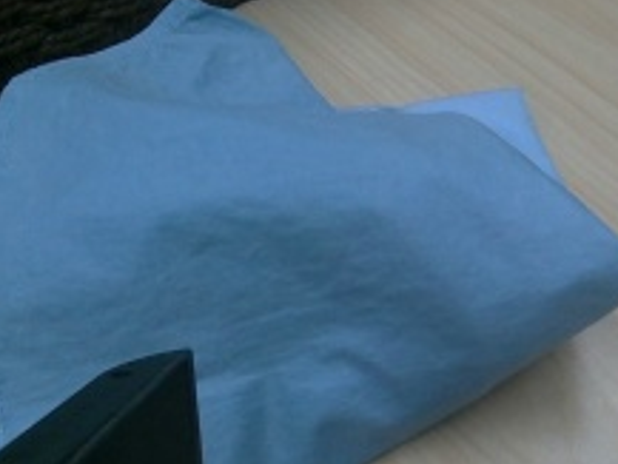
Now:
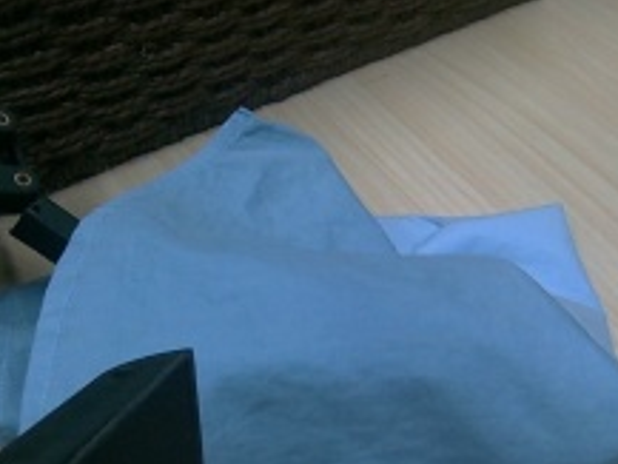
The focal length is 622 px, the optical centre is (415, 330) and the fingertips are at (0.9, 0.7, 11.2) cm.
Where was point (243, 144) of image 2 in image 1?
[188, 27]
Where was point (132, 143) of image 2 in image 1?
[76, 45]
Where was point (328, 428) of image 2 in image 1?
[277, 268]
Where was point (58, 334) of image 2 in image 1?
out of view
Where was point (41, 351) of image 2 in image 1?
out of view
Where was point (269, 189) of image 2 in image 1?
[217, 71]
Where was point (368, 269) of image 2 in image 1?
[319, 121]
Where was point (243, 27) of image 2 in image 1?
out of view
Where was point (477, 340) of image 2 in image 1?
[427, 172]
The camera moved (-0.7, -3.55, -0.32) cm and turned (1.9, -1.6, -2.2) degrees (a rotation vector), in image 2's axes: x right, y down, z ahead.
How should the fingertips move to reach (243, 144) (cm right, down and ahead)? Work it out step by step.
Match in image 1: (188, 27)
Lens distortion: small
With the camera's turn undone = (188, 27) rotated by (-1.9, 1.6, 2.2) degrees = (222, 47)
Shift in y = 47 - 144 = -97 px
Pixels from centre = 47 - 330 = -283 px
Depth = (focal length * move down - pixels from centre * move ahead) / shift = (622 * (-3.55) - (-283) * (-0.32)) / (-97) = (-2208.1 - 90.56) / (-97) = -2298.66 / (-97) = 23.7 cm
Right of the camera = (x - centre x) * depth / focal length = (243 - 415) * 23.7 / 622 = -6.6 cm
Down from the camera = (y - centre y) * depth / focal length = (144 - 330) * 23.7 / 622 = -7.1 cm
From the fingertips = (right, down, depth) - fingertips = (-6.6, -7.1, 23.7) - (0.9, 0.7, 11.2) = (-7.5, -7.8, 12.5) cm
Would the fingertips close on that exact spot? no
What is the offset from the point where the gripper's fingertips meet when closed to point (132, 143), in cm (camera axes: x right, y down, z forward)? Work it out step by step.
Match in image 1: (76, 45)
Lens distortion: small
With the camera's turn undone = (76, 45) rotated by (-1.9, 1.6, 2.2) degrees = (113, 61)
Shift in y = 61 - 143 = -82 px
Pixels from centre = 61 - 330 = -269 px
Depth = (focal length * move down - pixels from centre * move ahead) / shift = (622 * (-3.55) - (-269) * (-0.32)) / (-82) = (-2208.1 - 86.08) / (-82) = -2294.18 / (-82) = 28.0 cm
Right of the camera: about -12.9 cm
Down from the camera: about -8.5 cm
From the fingertips = (right, down, depth) - fingertips = (-12.9, -8.5, 28.0) - (0.9, 0.7, 11.2) = (-13.8, -9.2, 16.8) cm
Would the fingertips close on that exact spot? no
